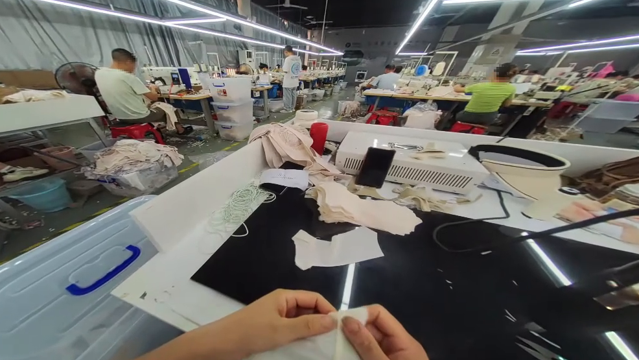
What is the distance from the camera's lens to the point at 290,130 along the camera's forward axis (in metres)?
0.646

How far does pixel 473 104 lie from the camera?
2891 mm

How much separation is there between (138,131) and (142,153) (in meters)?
0.889

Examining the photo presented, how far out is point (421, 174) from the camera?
676mm

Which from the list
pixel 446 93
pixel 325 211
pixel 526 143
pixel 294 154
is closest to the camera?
pixel 325 211

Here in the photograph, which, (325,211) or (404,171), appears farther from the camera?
(404,171)

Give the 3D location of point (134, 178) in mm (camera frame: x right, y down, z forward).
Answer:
(-1312, -14, 1198)

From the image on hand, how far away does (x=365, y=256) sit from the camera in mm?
414

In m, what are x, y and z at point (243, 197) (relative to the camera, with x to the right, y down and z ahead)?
(-0.204, 0.062, 0.509)

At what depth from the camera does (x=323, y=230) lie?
21.16 inches

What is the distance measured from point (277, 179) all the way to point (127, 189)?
1466mm

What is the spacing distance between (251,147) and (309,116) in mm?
341

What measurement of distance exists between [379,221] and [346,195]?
0.103 meters

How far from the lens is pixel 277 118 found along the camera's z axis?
12.751 ft

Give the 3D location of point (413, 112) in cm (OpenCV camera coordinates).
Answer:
(122.6, -122.0, 297.3)

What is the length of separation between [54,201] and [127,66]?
5.435ft

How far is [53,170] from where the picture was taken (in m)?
1.502

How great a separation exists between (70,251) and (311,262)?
608 mm

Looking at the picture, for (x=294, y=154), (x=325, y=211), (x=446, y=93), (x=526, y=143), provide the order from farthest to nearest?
1. (x=446, y=93)
2. (x=526, y=143)
3. (x=294, y=154)
4. (x=325, y=211)

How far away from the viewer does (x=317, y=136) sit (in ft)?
2.445

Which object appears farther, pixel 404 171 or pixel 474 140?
pixel 474 140

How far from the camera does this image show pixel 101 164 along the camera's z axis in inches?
43.79

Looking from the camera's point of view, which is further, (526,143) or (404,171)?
(526,143)
